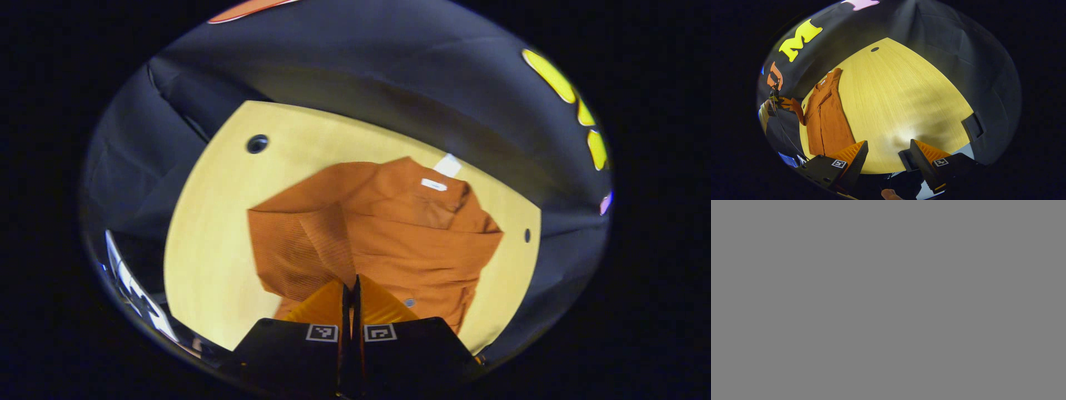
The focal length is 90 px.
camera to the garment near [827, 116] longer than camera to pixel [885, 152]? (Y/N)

Y

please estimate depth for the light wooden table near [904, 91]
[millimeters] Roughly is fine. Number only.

259

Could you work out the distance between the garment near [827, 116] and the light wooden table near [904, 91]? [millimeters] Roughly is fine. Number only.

358

